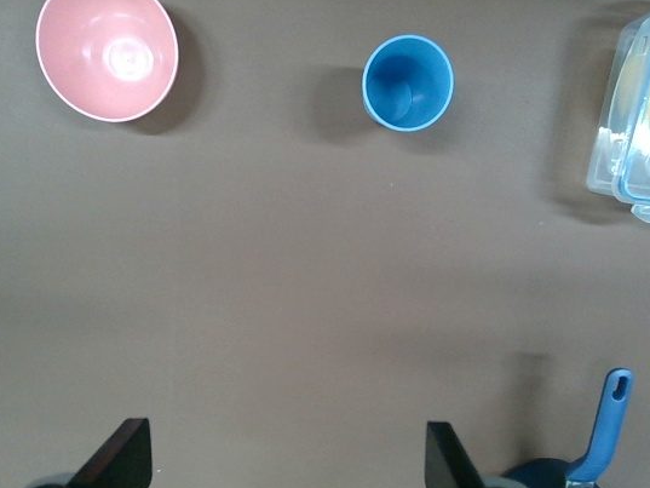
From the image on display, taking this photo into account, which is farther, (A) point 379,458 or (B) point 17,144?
(A) point 379,458

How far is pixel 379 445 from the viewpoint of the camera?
0.620 meters

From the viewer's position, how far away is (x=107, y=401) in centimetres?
58.7

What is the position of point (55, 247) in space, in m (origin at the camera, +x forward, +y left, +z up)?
(0.547, 0.318, -0.004)

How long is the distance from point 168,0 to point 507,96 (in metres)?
0.391

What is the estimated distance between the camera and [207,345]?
22.84 inches

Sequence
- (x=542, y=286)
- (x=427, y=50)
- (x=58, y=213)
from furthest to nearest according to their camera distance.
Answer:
1. (x=542, y=286)
2. (x=58, y=213)
3. (x=427, y=50)

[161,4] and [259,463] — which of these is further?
[259,463]

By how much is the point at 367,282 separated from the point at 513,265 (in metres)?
0.185

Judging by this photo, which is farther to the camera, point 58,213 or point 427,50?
point 58,213

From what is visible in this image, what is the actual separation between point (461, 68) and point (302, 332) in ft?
1.193

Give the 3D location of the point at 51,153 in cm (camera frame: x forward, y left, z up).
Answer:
(52.8, 30.9, 10.2)

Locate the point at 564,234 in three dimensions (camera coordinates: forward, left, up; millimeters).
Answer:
(579, -297, 12)

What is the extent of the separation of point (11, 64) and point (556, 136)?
0.619 metres

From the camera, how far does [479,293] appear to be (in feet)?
1.928

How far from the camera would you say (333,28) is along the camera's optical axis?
52.2 centimetres

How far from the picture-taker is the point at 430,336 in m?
0.595

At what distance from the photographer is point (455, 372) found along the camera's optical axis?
1.988ft

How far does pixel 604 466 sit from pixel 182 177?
59.7 centimetres

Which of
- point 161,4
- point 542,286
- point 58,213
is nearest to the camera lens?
point 161,4

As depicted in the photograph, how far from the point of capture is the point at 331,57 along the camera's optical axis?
52.7 cm

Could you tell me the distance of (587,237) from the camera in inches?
22.91

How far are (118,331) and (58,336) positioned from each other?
73mm
